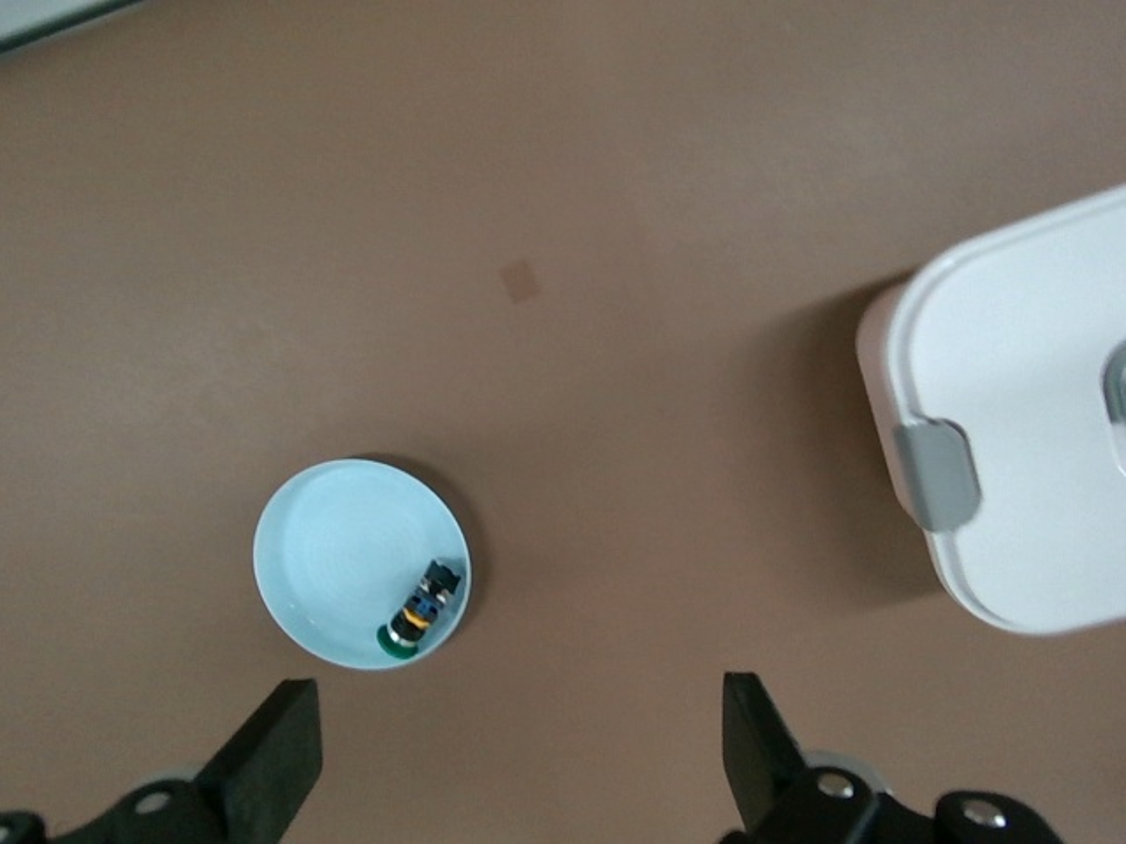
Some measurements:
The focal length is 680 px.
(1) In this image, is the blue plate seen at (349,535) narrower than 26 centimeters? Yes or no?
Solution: Yes
